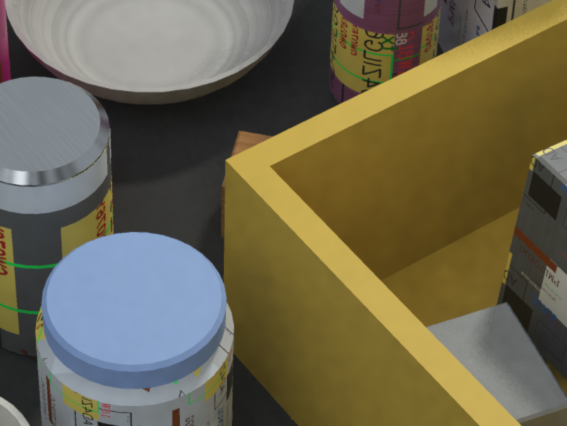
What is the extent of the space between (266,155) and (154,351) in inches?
4.33

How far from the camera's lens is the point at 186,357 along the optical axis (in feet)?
3.295

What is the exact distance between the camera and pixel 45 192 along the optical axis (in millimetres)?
1054

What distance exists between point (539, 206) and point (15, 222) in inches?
9.08

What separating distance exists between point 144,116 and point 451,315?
19.8 centimetres

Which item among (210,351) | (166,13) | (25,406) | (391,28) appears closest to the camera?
(210,351)

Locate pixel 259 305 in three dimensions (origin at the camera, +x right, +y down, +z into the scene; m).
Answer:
(-0.010, 0.041, 1.095)

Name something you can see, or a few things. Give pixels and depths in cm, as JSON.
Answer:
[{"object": "jar", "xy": [135, 336], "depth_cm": 100.9}]

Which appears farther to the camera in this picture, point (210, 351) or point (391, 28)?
point (391, 28)

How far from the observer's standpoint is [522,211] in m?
1.108

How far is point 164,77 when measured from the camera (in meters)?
1.260

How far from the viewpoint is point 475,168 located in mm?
1160

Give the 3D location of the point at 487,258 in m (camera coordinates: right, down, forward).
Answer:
(0.098, 0.021, 1.184)

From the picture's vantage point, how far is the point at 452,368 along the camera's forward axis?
985 millimetres

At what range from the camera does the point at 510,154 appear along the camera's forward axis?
3.843 feet

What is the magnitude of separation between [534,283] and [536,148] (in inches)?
3.47

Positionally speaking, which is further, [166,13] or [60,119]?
[166,13]

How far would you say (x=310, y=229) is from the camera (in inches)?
40.71
